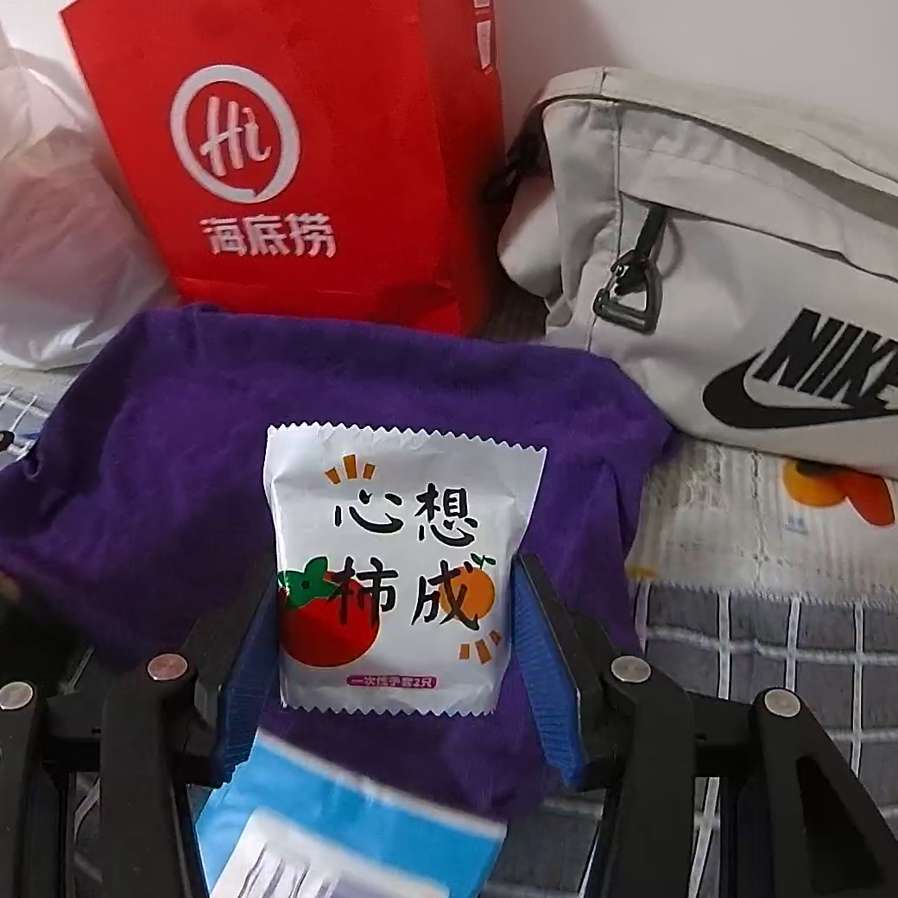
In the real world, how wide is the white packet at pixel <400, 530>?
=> 2 inches
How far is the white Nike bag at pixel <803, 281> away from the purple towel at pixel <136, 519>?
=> 14 inches
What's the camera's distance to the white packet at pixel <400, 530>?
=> 4 inches
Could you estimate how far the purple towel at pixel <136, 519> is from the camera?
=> 11 inches
